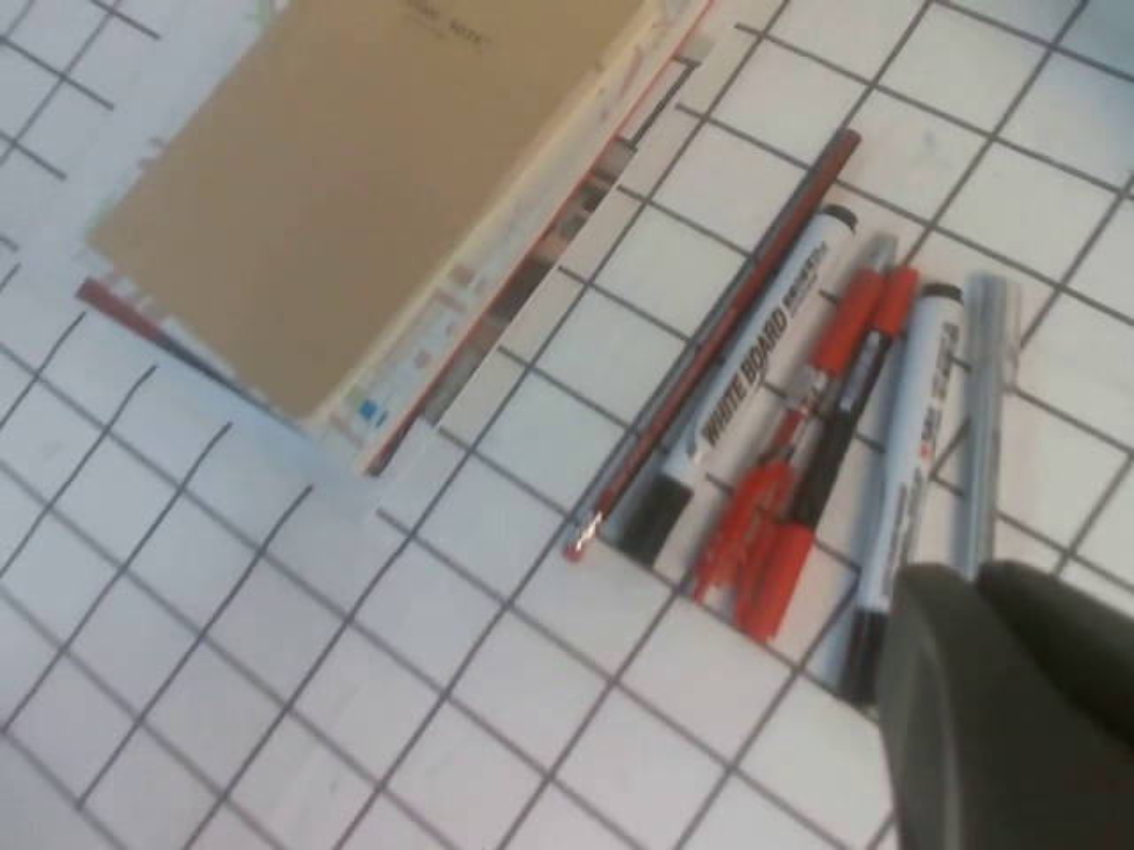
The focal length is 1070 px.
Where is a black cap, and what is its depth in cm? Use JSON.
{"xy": [667, 496], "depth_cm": 37.3}
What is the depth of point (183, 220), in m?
0.44
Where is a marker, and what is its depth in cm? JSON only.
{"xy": [828, 234], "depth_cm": 37.8}
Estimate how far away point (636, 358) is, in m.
0.40
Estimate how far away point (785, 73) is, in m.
0.42
